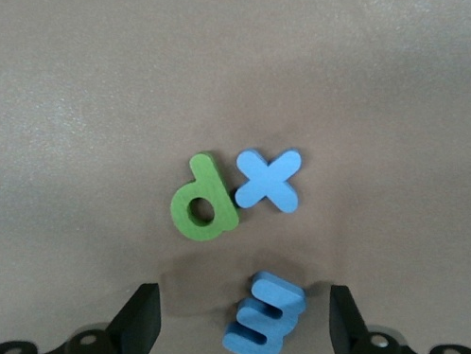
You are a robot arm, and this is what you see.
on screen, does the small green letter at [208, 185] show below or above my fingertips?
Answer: above
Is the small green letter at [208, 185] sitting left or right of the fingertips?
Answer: left
